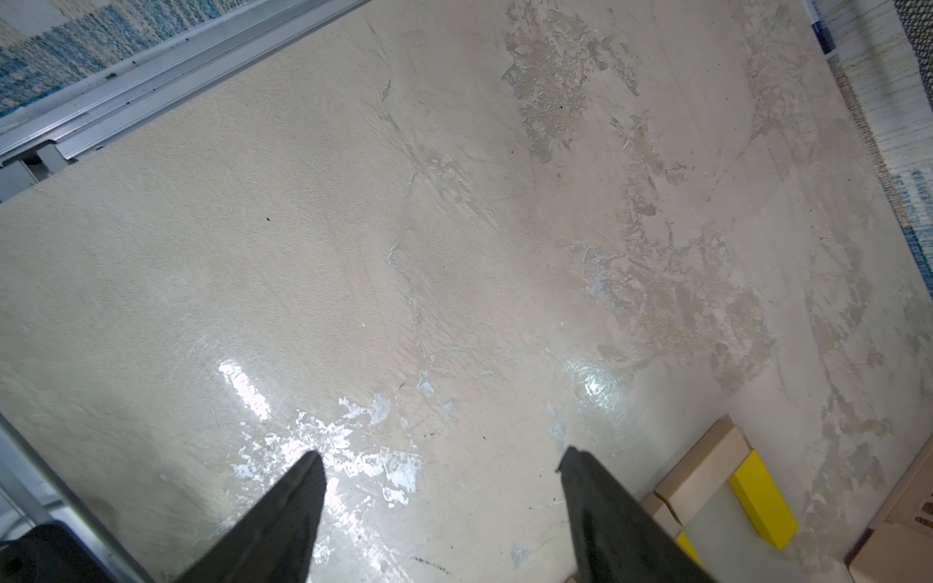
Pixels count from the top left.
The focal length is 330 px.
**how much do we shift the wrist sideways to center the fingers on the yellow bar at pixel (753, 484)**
right: 264 millimetres

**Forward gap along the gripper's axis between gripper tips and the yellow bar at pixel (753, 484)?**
120 millimetres

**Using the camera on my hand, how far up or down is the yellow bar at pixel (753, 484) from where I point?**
down: 190 millimetres

